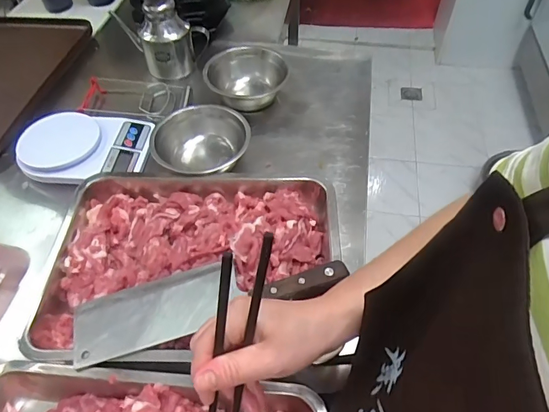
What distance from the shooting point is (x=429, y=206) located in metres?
1.598

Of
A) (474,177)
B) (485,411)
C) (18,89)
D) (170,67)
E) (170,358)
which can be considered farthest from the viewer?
(474,177)

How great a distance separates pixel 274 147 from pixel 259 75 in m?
0.170

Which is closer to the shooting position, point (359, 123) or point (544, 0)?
point (359, 123)

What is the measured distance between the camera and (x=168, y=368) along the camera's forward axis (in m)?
0.421

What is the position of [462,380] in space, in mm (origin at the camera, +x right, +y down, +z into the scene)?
(80, 75, 180)

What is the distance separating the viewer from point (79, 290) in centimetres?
48.5

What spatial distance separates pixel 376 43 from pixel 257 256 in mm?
2134

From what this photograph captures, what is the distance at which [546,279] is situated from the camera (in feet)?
0.578

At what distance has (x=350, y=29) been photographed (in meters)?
2.400

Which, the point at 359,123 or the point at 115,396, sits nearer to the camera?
the point at 115,396

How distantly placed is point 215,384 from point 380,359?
12.9cm

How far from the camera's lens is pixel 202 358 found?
301mm

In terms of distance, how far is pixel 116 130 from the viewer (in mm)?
672

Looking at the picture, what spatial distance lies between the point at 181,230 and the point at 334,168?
10.16 inches

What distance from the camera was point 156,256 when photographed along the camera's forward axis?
488 mm

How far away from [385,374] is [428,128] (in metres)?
1.811

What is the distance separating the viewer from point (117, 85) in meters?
0.762

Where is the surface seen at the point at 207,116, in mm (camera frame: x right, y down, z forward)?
(-107, -142, 670)

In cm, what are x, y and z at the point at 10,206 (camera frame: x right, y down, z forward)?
(-40.5, 0.1, 64.5)

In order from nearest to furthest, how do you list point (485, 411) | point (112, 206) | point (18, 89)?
1. point (485, 411)
2. point (112, 206)
3. point (18, 89)

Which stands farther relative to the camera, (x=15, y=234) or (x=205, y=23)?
(x=205, y=23)

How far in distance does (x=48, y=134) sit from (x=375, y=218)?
1.182 m
